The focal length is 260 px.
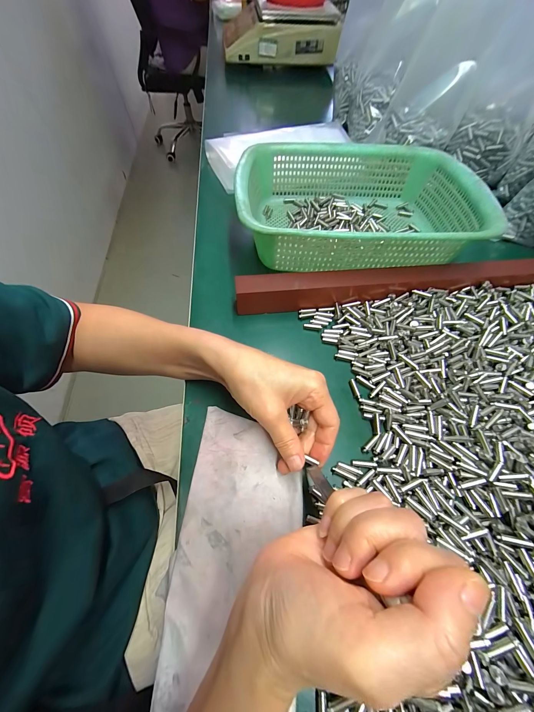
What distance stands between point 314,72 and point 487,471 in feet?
3.64

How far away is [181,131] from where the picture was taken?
2.03 m

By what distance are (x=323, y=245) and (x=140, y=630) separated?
45.9 centimetres

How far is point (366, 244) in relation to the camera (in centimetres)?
28.2

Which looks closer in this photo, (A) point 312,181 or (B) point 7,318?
(B) point 7,318

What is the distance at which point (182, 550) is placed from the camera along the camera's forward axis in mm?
188

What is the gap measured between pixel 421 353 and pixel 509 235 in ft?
0.98

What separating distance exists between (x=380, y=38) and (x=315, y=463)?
0.71m

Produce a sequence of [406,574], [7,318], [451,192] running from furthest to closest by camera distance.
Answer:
[451,192] → [7,318] → [406,574]

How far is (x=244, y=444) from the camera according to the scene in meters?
0.23

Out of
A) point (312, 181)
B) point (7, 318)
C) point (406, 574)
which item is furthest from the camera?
point (312, 181)

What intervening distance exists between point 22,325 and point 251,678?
0.870 ft

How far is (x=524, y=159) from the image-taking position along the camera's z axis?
400mm

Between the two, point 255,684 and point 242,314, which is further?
point 242,314

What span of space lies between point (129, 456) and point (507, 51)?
75.8 cm

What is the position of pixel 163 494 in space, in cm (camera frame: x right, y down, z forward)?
(-15.2, 20.3, 37.9)

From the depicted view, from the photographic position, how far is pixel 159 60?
68.03 inches

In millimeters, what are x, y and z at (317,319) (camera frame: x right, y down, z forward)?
(60, -43, 304)

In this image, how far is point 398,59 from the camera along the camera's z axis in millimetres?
444

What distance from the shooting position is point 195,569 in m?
0.18

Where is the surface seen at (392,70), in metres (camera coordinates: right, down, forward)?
(0.223, -0.507, 0.459)

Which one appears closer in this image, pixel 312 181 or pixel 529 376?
pixel 529 376

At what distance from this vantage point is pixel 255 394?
19.3cm
